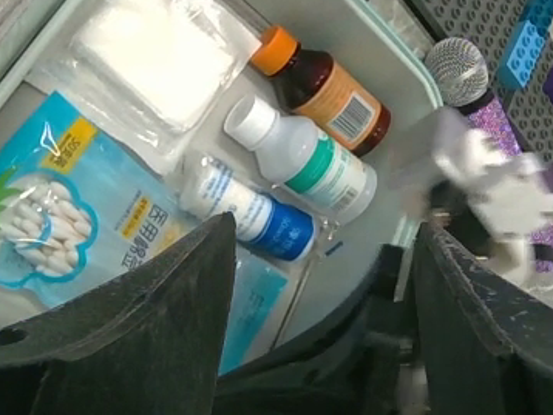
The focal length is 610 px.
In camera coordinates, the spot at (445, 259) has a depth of 4.4 inches.
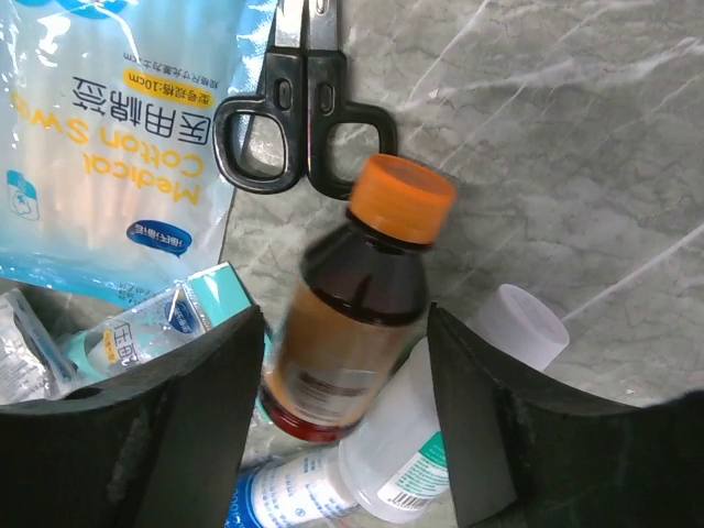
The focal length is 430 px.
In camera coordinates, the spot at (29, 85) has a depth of 5.4 inches.
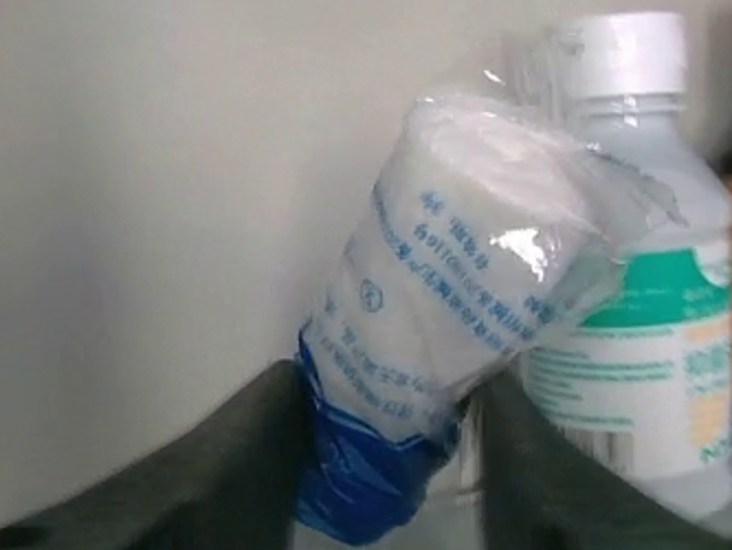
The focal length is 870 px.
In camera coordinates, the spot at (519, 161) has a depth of 4.7 inches.
